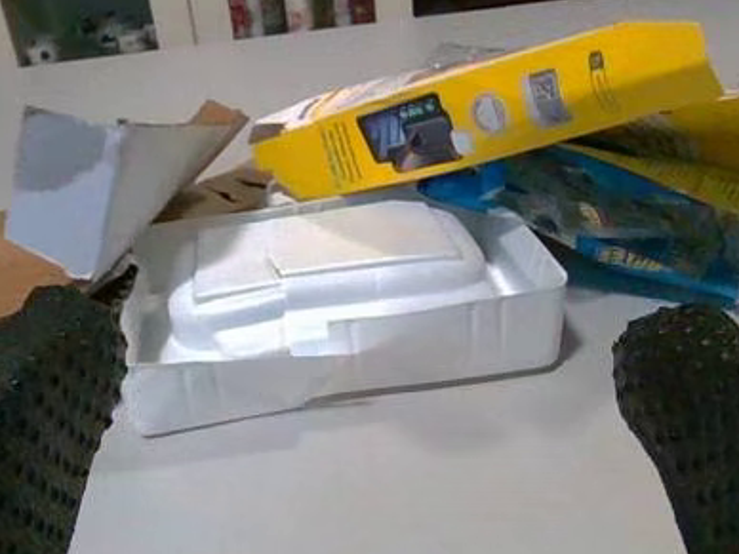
Question: i need the depth for the white foam tray at pixel column 343, row 305
(Unit: centimetres)
Answer: 25.0 cm.

Question: Based on this photo, what's the distance between the spot at pixel column 256, row 343 and the white foam tray at pixel column 343, row 305 (centimetres)?
Answer: 3.1 cm.

Question: What's the distance to the spot at pixel column 256, row 343 from the camera position (centimetres)?
Answer: 24.2 cm.

Question: At what distance from the camera does the spot at pixel column 187, row 372 appear (centimetres)?
Answer: 23.0 cm.

Question: At what distance from the camera does the spot at pixel column 419, row 341 appear (centimetres)?
Answer: 23.9 cm.

